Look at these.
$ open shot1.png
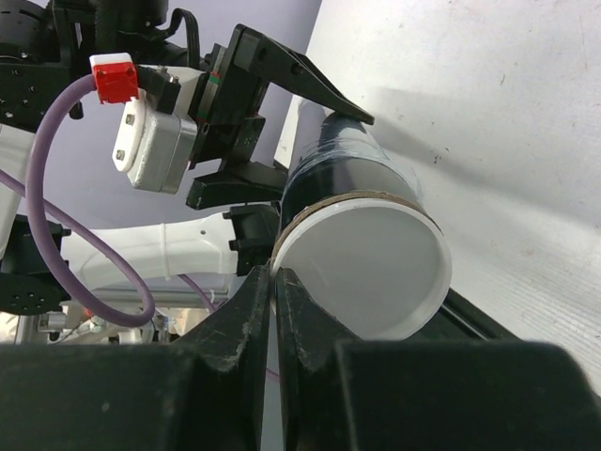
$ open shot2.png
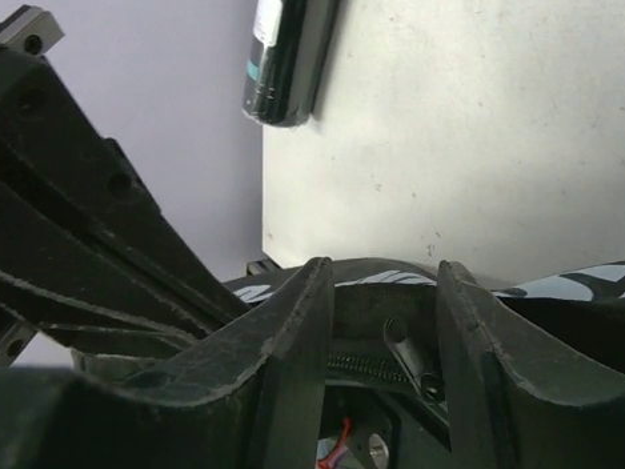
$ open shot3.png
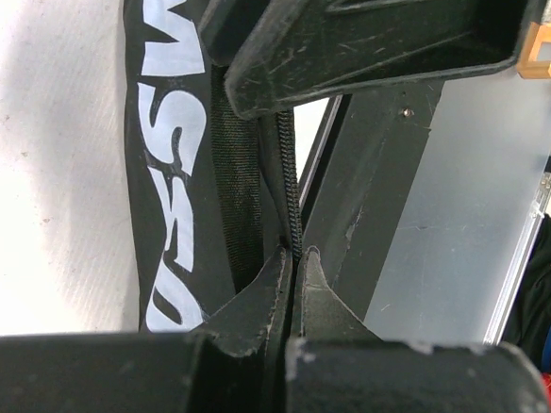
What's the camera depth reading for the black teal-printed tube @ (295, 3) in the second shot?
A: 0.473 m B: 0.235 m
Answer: A
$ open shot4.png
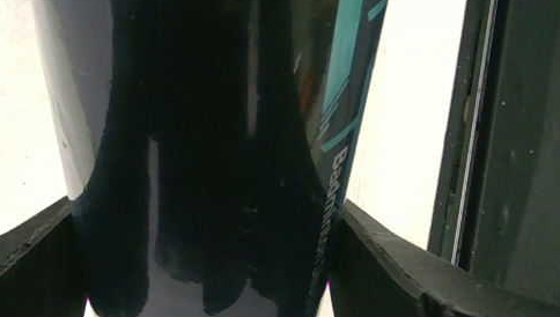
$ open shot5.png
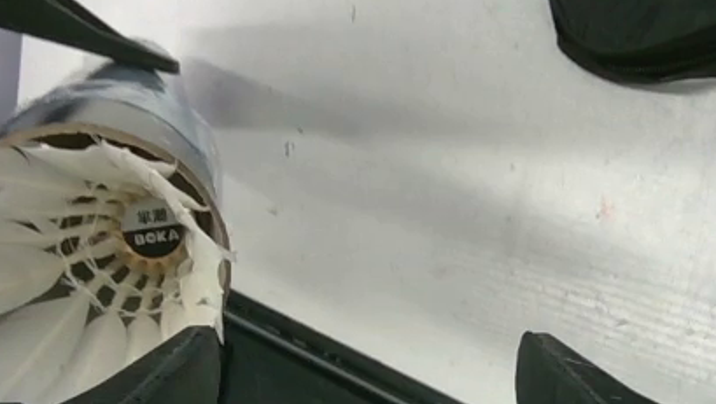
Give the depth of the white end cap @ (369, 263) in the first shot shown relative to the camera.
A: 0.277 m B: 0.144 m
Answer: B
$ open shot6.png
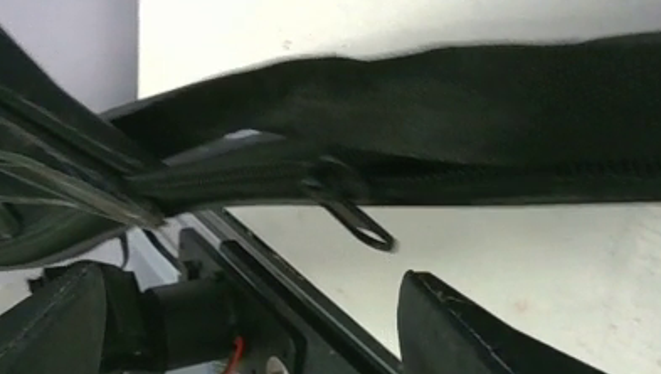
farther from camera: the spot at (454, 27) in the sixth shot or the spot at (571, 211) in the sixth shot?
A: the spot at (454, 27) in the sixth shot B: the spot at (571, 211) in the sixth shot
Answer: A
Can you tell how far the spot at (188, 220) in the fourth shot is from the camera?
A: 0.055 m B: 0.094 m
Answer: B
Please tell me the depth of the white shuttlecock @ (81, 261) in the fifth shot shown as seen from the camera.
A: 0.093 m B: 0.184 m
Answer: B
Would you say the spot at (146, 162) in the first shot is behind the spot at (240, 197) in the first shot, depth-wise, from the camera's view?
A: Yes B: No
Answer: B
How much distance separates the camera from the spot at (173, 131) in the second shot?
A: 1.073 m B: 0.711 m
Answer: B
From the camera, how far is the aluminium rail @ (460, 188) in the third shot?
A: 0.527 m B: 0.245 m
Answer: A
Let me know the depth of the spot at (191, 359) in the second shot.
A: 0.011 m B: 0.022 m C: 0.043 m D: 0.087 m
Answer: D
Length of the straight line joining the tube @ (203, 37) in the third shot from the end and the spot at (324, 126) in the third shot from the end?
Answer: 0.031 m
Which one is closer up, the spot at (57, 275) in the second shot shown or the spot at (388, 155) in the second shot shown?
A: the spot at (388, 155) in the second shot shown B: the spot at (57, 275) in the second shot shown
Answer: B
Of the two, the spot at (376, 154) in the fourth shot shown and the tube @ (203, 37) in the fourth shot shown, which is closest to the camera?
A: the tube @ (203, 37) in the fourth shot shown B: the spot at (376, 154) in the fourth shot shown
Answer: A
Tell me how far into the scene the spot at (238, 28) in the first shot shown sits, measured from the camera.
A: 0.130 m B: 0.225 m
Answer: B
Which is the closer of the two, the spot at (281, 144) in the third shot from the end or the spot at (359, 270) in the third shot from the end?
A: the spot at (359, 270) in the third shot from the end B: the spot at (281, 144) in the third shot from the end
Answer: B
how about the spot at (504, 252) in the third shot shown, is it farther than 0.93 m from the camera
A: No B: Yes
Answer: A
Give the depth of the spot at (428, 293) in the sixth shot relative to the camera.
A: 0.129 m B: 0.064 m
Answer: A
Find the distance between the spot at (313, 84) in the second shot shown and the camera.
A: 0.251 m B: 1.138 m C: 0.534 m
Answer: C
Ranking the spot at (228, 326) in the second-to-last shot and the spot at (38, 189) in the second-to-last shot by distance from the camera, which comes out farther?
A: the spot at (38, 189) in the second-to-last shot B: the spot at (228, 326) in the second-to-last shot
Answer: B
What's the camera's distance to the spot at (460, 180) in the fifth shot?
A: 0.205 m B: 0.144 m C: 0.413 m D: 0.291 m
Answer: C
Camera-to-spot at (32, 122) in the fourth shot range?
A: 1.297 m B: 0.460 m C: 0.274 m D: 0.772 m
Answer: C
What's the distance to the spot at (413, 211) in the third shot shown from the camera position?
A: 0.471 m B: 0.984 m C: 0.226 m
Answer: A
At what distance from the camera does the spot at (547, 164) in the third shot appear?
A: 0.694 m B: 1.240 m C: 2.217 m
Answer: A
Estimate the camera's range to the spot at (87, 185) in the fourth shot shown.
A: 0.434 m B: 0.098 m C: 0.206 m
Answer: B
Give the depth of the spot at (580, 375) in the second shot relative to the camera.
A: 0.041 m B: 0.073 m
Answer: B
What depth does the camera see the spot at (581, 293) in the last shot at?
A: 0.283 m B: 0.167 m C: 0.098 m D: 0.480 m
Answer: A
